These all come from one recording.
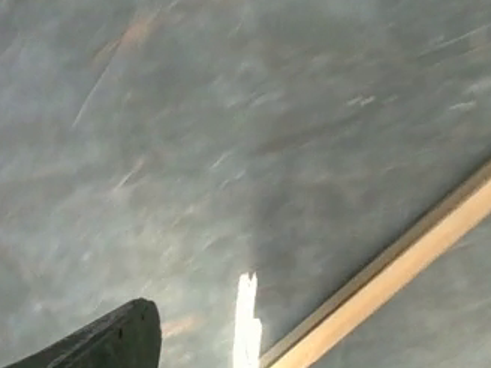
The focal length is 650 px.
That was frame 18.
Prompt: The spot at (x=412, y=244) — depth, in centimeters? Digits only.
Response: 36.2

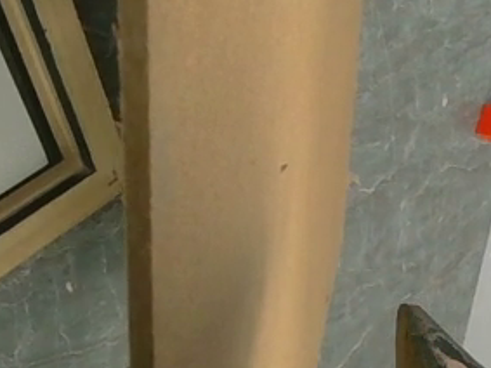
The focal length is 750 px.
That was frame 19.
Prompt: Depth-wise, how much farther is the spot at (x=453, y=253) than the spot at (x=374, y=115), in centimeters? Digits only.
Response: 15.4

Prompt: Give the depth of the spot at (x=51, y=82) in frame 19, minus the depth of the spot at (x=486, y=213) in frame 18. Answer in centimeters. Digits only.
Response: -6.5

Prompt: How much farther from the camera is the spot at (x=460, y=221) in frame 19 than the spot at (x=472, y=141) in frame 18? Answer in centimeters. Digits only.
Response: 25.4

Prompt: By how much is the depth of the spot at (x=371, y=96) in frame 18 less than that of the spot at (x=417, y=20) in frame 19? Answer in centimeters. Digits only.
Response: 11.9

